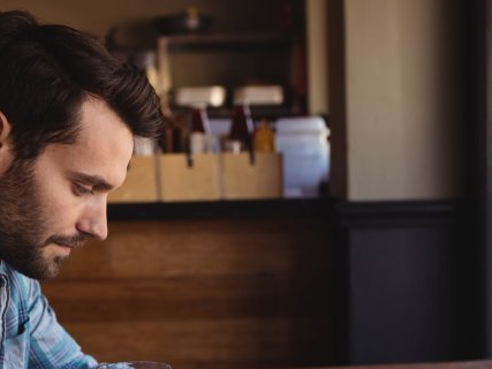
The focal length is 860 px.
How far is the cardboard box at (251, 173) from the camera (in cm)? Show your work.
Endpoints: (220, 176), (282, 176)
True span ≈ 19.5 cm
Span in the image = 282 - 220 = 62 px
Depth = focal length · true span / span in the image = 860 · 19.5 / 62 = 270.5 cm
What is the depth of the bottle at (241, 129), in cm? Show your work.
Endpoints: (249, 107), (238, 148)
True span ≈ 14.0 cm
Span in the image = √((249 - 238)² + (148 - 107)²) = 42 px
Depth = focal length · true span / span in the image = 860 · 14.0 / 42 = 286.7 cm
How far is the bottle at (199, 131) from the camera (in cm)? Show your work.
Endpoints: (200, 107), (199, 153)
True span ≈ 15.1 cm
Span in the image = √((200 - 199)² + (153 - 107)²) = 46 px
Depth = focal length · true span / span in the image = 860 · 15.1 / 46 = 282.3 cm
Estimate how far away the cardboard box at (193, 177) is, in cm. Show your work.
Endpoints: (158, 177), (220, 177)
True span ≈ 19.4 cm
Span in the image = 220 - 158 = 62 px
Depth = focal length · true span / span in the image = 860 · 19.4 / 62 = 269.1 cm
